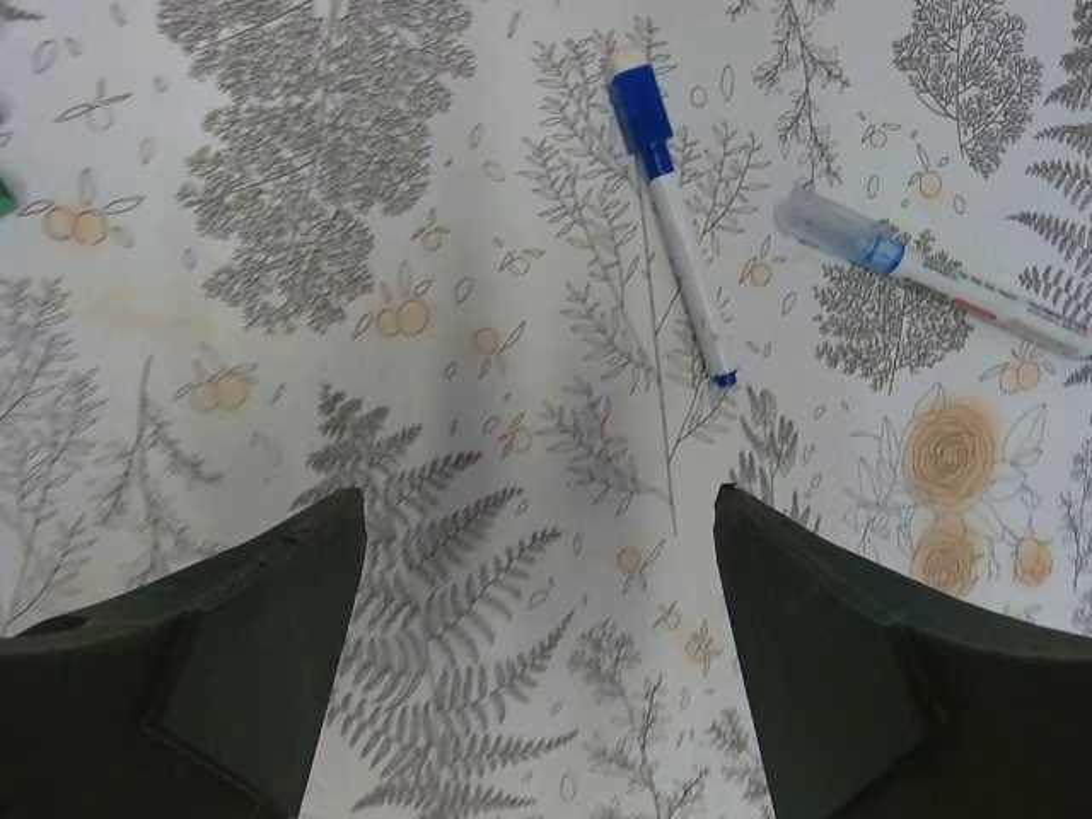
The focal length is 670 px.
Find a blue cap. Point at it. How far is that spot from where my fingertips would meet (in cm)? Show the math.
Where the fingertips would meet: at (540, 503), depth ≈ 14.9 cm
Blue cap: at (635, 89), depth ≈ 20.5 cm
Ahead = object depth - fingertip depth = 20.5 - 14.9 = 5.6 cm
Right of the fingertips ≈ 2.9 cm
Down from the fingertips ≈ -12.0 cm
Total distance = √(ahead² + right² + down²) = √(5.6² + 2.9² + (-12.0)²) = 13.6 cm
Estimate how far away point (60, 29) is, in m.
0.189
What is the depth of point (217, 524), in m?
0.207
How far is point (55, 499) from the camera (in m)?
0.198
